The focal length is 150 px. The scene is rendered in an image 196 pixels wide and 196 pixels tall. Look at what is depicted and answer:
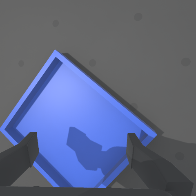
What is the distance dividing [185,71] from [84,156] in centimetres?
12.5

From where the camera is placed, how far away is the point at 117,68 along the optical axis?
0.151 m

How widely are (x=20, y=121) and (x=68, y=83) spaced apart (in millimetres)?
73

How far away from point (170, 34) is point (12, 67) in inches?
6.69

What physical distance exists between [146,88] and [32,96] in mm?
118

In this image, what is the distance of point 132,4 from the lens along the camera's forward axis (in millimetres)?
146

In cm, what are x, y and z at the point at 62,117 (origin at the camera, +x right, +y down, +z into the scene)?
(-3.8, 2.1, 16.1)

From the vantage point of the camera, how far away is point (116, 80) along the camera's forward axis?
0.152 meters

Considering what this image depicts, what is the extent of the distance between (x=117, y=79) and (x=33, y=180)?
0.490 feet

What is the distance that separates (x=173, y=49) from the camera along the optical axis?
0.462ft

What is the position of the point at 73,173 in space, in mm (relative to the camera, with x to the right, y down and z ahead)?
(-26, 79, 161)

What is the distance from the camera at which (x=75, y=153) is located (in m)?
0.160

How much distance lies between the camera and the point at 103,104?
0.152 m

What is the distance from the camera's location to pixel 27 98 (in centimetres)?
15.9

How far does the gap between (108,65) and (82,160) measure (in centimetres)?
10.0

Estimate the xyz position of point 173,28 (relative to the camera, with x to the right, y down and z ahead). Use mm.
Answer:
(67, -62, 140)

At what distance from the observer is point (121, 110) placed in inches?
5.39

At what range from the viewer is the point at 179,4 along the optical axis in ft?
0.455
